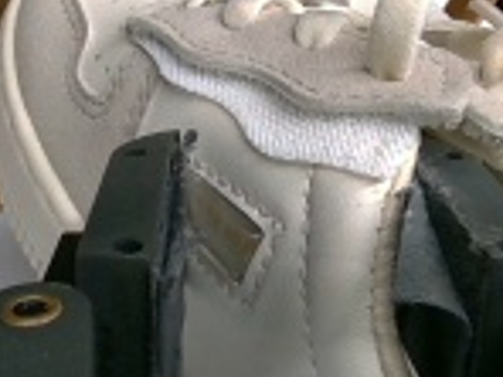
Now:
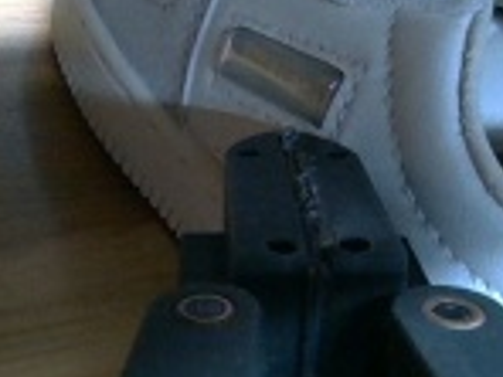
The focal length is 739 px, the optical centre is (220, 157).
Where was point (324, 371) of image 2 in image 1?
moved
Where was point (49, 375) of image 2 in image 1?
out of view
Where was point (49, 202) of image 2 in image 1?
out of view
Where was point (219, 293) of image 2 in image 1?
on the gripper
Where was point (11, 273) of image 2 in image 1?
out of view
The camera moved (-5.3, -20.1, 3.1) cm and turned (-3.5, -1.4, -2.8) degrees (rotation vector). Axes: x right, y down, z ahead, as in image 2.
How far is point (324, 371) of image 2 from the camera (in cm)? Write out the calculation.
Match in image 1: it moved, so can't triangulate
Estimated depth ≈ 7.9 cm
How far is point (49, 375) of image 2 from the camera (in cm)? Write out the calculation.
Match in image 1: out of view, so can't triangulate
Estimated depth ≈ 11.2 cm
